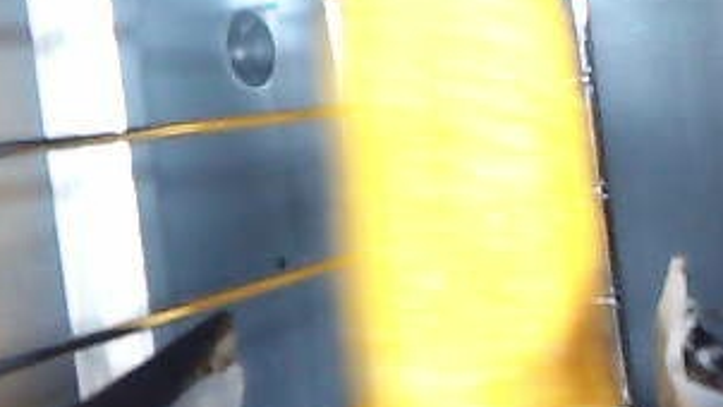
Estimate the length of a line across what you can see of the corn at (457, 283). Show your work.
Actual size ≈ 4.2 cm
Opposite edges: (345, 285), (604, 281)
Size in pixels = √((604 − 345)² + (285 − 281)²) = 259 px
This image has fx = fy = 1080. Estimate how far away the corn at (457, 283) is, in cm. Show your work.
Depth = focal length × actual size ÷ size in pixels = 1080 × 4.2 ÷ 259 = 17.5 cm
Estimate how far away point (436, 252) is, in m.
0.170
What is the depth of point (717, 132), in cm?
33.7
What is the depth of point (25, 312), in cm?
19.7
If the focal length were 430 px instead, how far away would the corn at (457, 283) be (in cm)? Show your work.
Depth = focal length × actual size ÷ size in pixels = 430 × 4.2 ÷ 259 = 7.0 cm
